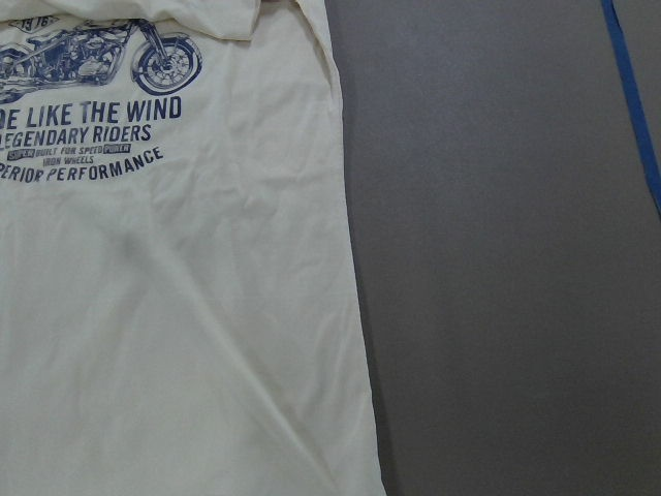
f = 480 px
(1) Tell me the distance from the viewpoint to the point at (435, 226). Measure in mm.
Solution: Approx. 304 mm
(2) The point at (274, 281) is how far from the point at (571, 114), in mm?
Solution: Approx. 229 mm
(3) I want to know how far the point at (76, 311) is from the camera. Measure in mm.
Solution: Approx. 295 mm
